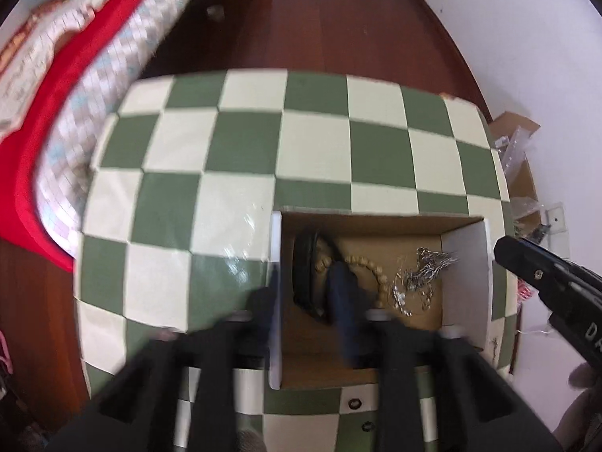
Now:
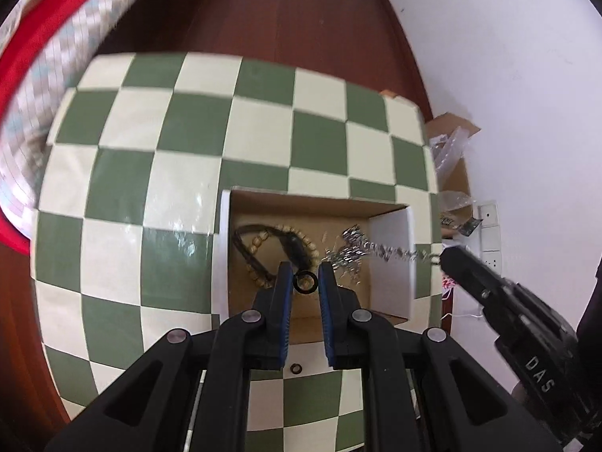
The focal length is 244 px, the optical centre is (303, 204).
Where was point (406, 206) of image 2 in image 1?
[481, 219]
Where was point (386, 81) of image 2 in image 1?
[439, 84]
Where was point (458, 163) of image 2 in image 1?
[522, 166]
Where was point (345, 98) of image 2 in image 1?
[403, 104]
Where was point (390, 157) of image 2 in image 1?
[458, 164]
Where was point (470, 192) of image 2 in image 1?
[537, 196]
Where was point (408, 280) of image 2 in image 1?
[486, 303]
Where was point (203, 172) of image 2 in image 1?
[255, 192]
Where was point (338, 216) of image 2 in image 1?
[407, 234]
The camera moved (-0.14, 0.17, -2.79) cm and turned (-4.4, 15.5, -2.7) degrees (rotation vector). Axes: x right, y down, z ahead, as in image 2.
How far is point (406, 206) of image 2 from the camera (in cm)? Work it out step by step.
In image 1: (481, 219)
Lens distortion: too large to triangulate
Estimated depth ≈ 23.9 cm
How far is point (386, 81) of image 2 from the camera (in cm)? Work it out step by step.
In image 1: (439, 84)
Lens distortion: too large to triangulate
Estimated depth ≈ 105.5 cm
